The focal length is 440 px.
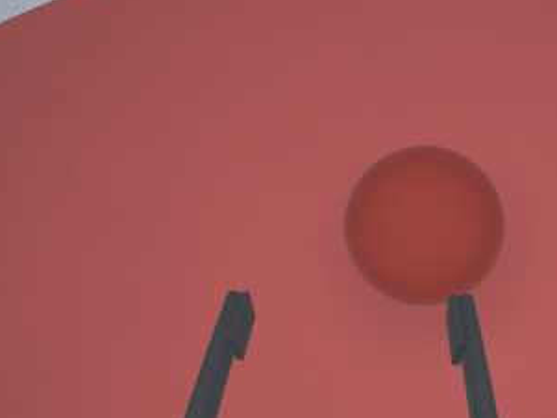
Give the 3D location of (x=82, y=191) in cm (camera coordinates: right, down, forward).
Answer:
(-14.9, -1.0, 30.9)

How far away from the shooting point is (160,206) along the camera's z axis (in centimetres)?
27.7

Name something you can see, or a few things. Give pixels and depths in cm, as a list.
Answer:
- ball (424, 224): 14.6 cm

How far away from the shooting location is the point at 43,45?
0.412 metres

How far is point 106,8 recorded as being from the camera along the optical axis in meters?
0.389

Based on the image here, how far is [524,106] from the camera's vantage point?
213 mm

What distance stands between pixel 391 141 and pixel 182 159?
13.6 centimetres

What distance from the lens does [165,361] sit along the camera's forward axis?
24.1cm

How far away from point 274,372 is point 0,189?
307 mm

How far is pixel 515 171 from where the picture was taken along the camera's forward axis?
0.204 meters

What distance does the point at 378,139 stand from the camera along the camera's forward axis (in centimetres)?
23.8

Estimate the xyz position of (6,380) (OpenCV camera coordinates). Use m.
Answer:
(-0.221, 0.135, 0.284)

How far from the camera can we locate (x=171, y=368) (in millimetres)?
238
